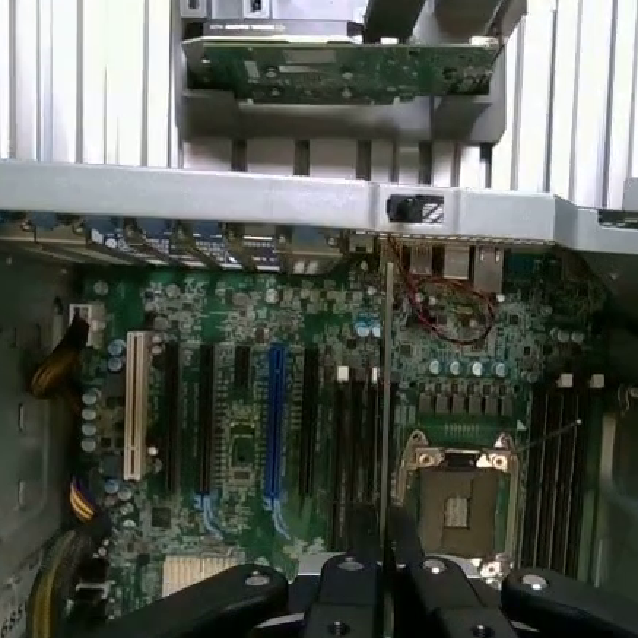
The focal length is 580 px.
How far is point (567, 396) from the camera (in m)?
0.363
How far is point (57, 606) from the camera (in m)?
0.270
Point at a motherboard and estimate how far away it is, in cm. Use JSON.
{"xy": [234, 397], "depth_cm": 35.0}
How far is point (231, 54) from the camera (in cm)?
28.7
